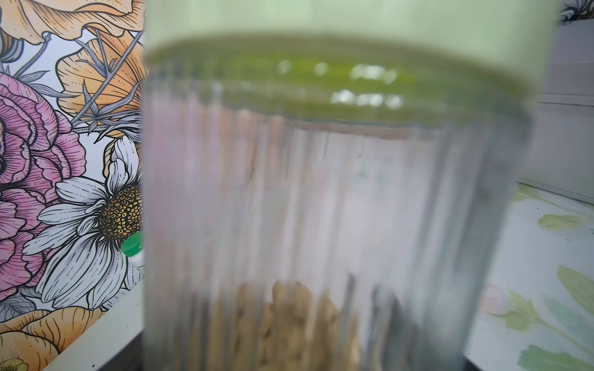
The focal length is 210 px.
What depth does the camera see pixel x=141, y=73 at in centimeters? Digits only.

38.2

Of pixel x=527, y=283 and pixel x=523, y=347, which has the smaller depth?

pixel x=523, y=347

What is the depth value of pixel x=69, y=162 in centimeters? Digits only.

33.7

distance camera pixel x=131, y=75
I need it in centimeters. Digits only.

37.2

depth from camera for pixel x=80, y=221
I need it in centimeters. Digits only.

35.9

